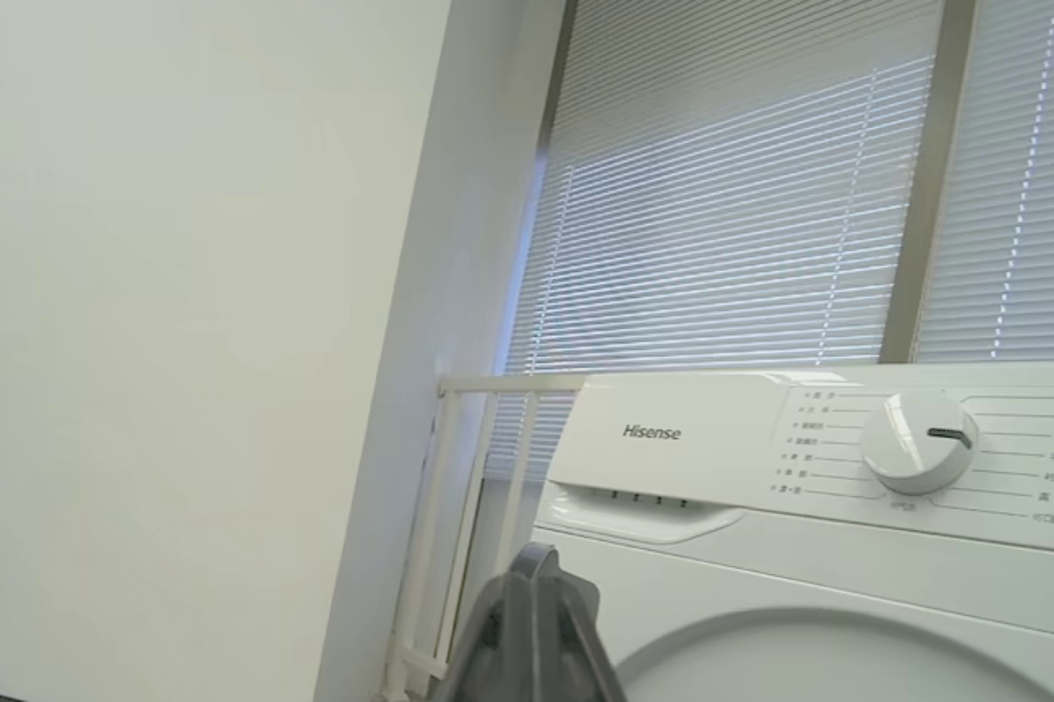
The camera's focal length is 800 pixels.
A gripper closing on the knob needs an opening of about 1.9 in.
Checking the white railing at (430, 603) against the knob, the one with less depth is the knob.
